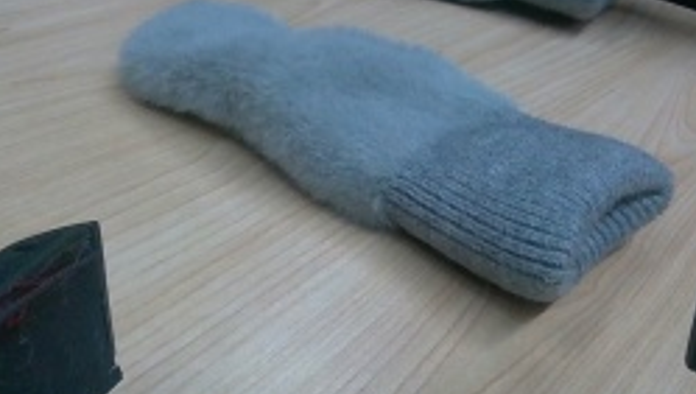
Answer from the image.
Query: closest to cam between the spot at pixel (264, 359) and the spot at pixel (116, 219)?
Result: The spot at pixel (264, 359).
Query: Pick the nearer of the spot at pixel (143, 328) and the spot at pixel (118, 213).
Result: The spot at pixel (143, 328).
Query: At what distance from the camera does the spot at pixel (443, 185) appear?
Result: 7.4 inches.
